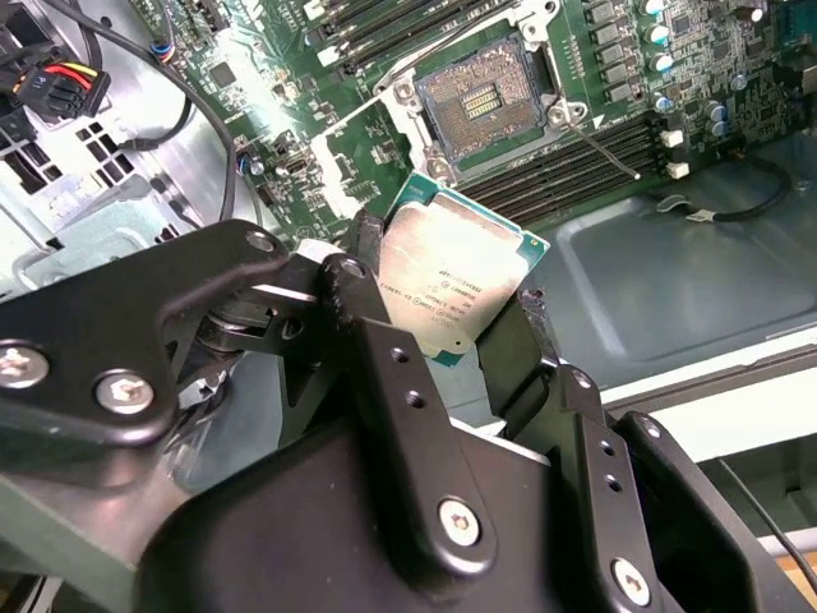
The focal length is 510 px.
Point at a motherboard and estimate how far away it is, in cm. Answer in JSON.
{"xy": [552, 109], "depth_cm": 27.3}
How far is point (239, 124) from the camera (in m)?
0.287
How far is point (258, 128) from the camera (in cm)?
28.8
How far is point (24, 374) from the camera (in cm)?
5.7
